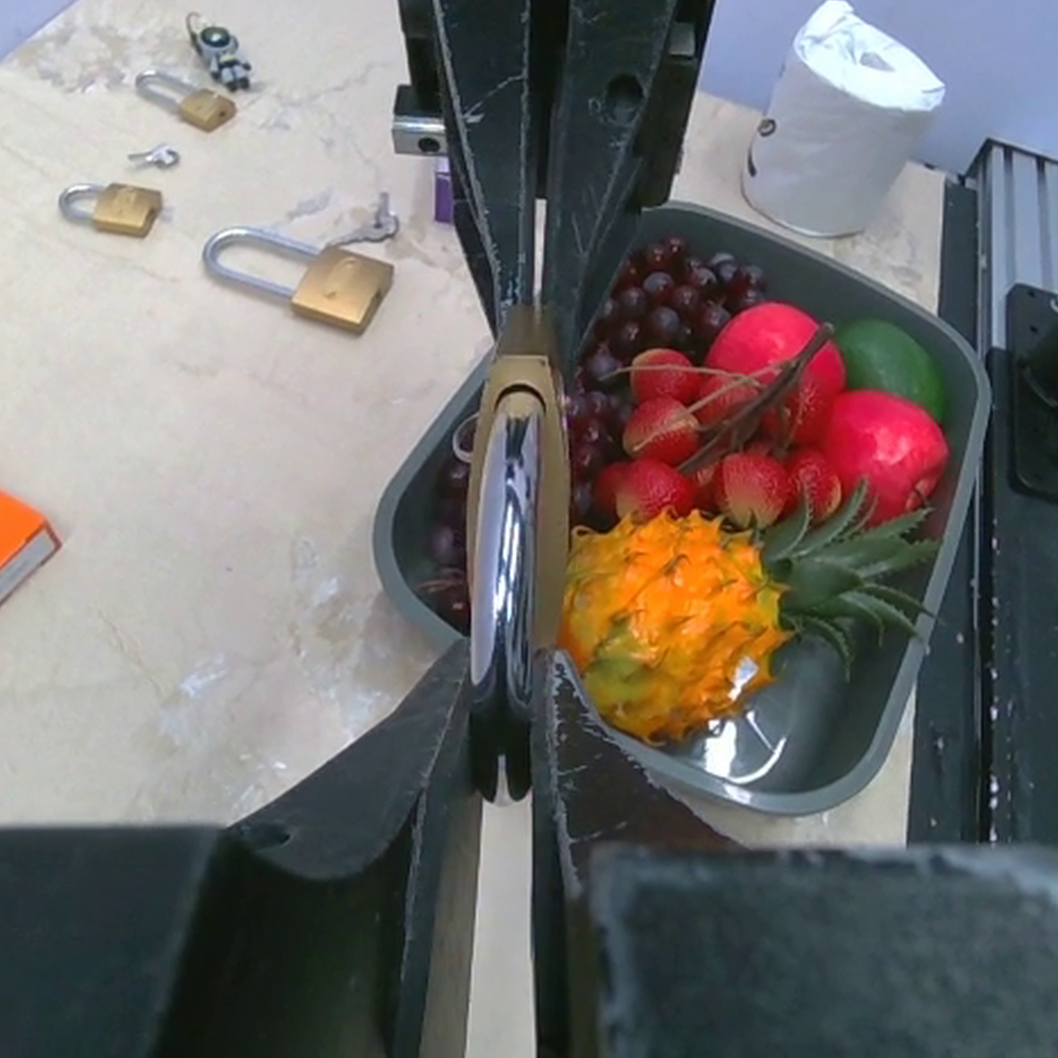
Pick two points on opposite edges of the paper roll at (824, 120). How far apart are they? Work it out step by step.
Physical span ~ 10.7 cm
Edge pixels: (775, 91), (903, 168)
Span in pixels = sqrt((903 - 775)**2 + (168 - 91)**2) = 149 px
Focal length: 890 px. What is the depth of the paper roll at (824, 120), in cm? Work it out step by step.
Distance from the camera = focal length * physical span / span in pixels = 890 * 10.7 / 149 = 63.9 cm
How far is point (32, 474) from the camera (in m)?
0.454
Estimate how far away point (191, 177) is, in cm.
59.1
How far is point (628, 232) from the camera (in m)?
0.238
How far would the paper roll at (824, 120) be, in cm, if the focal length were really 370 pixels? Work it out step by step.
Distance from the camera = focal length * physical span / span in pixels = 370 * 10.7 / 149 = 26.6 cm
